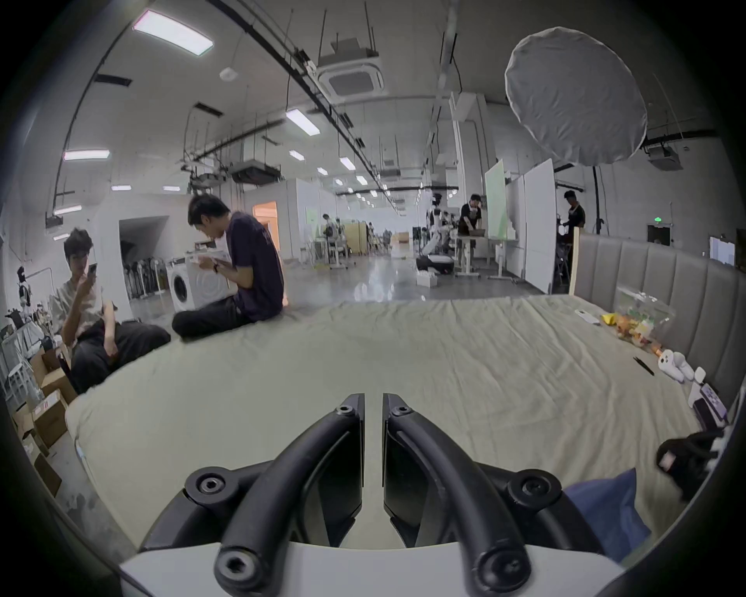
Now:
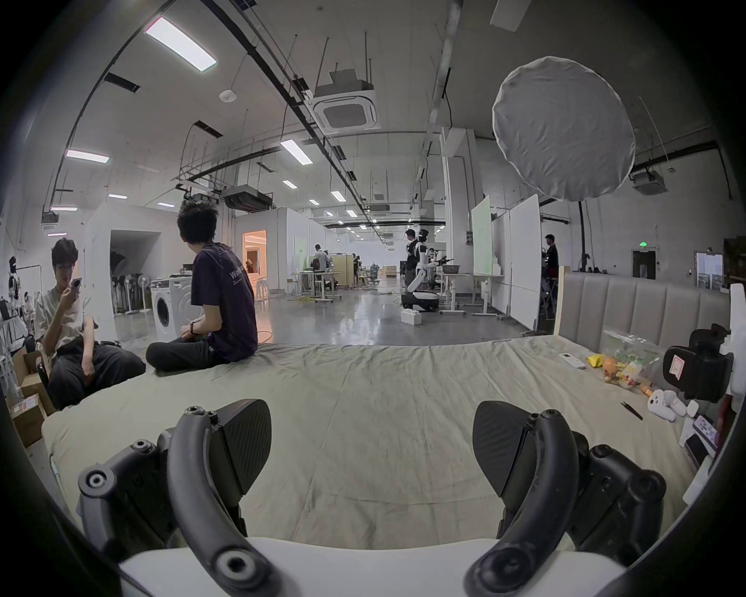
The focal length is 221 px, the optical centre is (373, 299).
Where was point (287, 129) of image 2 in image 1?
[292, 100]
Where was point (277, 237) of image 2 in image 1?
[287, 208]
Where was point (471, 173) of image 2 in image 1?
[483, 137]
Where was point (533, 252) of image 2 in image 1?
[547, 217]
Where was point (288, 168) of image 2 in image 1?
[294, 140]
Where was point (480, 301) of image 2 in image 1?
[495, 264]
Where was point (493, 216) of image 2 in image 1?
[507, 180]
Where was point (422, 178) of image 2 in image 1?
[433, 142]
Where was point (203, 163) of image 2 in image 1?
[207, 142]
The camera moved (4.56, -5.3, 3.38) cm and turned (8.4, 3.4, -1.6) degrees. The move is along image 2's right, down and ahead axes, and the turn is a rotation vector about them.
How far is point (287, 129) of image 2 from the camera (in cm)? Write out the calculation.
Same point in image 1: (292, 100)
Lens distortion: too large to triangulate
Depth ≈ 385.6 cm
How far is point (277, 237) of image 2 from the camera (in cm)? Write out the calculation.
Same point in image 1: (287, 208)
Lens distortion: too large to triangulate
Depth ≈ 647.6 cm
